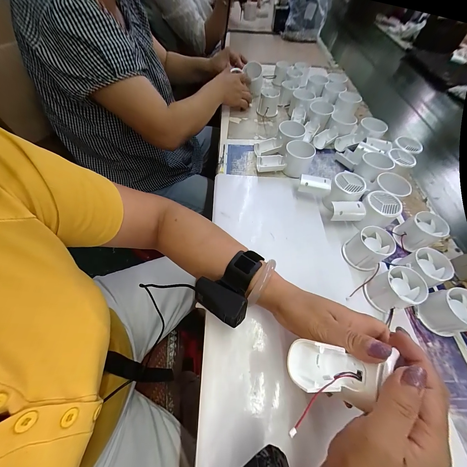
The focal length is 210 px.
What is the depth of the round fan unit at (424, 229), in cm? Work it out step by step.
Endpoints: (397, 243), (444, 219)
True size ≈ 9.0 cm
Size in pixels = √((444 − 397)² + (243 − 219)²) = 53 px
Distance from the camera = focal length × true size ÷ size in pixels = 210 × 9.0 ÷ 53 = 35.7 cm
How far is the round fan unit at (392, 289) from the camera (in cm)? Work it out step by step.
Endpoints: (365, 297), (424, 280)
True size ≈ 8.7 cm
Size in pixels = √((424 − 365)² + (297 − 280)²) = 61 px
Distance from the camera = focal length × true size ÷ size in pixels = 210 × 8.7 ÷ 61 = 30.0 cm
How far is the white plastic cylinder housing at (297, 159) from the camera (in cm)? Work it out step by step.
Endpoints: (298, 140), (298, 178)
True size ≈ 8.0 cm
Size in pixels = 178 − 140 = 38 px
Distance from the camera = focal length × true size ÷ size in pixels = 210 × 8.0 ÷ 38 = 44.2 cm
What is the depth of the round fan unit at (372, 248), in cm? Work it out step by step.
Endpoints: (349, 265), (387, 231)
True size ≈ 8.1 cm
Size in pixels = √((387 − 349)² + (265 − 231)²) = 51 px
Distance from the camera = focal length × true size ÷ size in pixels = 210 × 8.1 ÷ 51 = 33.4 cm
